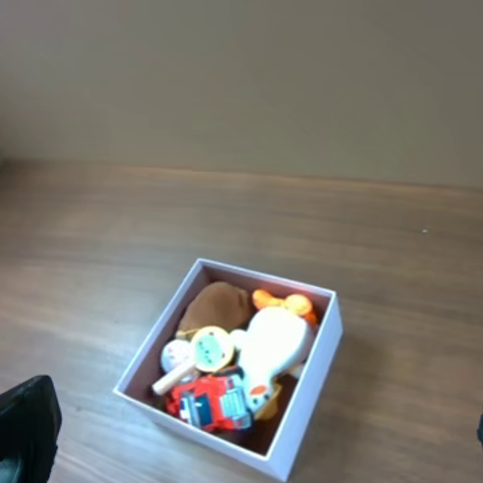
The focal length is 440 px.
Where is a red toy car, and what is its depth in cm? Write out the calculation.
Pixel: (208, 400)
Edge pixels: (201, 377), (213, 429)
Size in pixels = √((213 - 201)² + (429 - 377)²) = 53 px
Physical size ≈ 5.3 cm
Depth = focal length × physical size / size in pixels = 440 × 5.3 / 53 = 44.0 cm
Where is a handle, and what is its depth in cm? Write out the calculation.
Pixel: (169, 380)
Edge pixels: (154, 392), (194, 361)
Size in pixels = √((194 - 154)² + (392 - 361)²) = 51 px
Physical size ≈ 5.6 cm
Depth = focal length × physical size / size in pixels = 440 × 5.6 / 51 = 48.3 cm
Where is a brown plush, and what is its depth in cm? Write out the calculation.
Pixel: (220, 307)
Edge pixels: (186, 312), (249, 302)
Size in pixels = √((249 - 186)² + (312 - 302)²) = 64 px
Physical size ≈ 8.0 cm
Depth = focal length × physical size / size in pixels = 440 × 8.0 / 64 = 55.0 cm
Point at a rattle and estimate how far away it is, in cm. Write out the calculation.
Pixel: (211, 354)
Edge pixels: (175, 384), (228, 332)
Size in pixels = √((228 - 175)² + (384 - 332)²) = 74 px
Physical size ≈ 8.1 cm
Depth = focal length × physical size / size in pixels = 440 × 8.1 / 74 = 48.2 cm
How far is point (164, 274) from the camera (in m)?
0.69
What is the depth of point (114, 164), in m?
0.93
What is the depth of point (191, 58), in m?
0.66
